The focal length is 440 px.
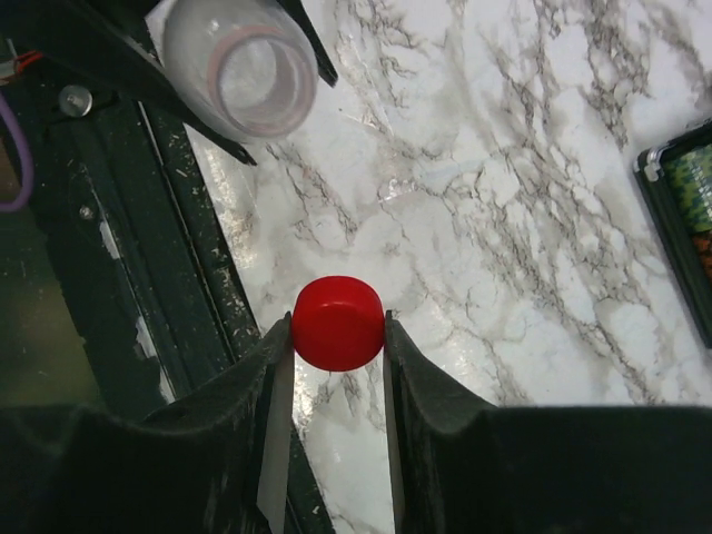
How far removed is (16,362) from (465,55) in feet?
1.67

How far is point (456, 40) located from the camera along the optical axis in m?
0.40

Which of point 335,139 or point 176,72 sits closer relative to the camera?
point 176,72

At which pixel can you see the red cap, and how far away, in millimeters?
(338, 323), 133 millimeters

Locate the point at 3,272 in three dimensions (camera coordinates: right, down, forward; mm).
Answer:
(-331, 2, 402)

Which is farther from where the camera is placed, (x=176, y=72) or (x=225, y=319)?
(x=225, y=319)

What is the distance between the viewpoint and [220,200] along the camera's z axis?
1.317 ft

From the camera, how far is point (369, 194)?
405 mm

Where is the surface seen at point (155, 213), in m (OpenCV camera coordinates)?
(-0.190, -0.052, 0.405)

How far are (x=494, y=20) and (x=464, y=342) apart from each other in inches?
11.82

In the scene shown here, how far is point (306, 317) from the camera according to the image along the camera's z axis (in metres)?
0.13

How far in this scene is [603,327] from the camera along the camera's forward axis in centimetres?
41.2

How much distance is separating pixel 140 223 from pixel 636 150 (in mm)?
469

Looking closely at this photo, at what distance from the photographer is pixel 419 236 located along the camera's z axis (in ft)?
1.33

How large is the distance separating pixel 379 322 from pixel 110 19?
0.562 feet

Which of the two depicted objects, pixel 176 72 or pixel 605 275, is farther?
pixel 605 275

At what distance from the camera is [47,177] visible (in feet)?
1.31

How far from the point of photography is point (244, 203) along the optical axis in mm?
404
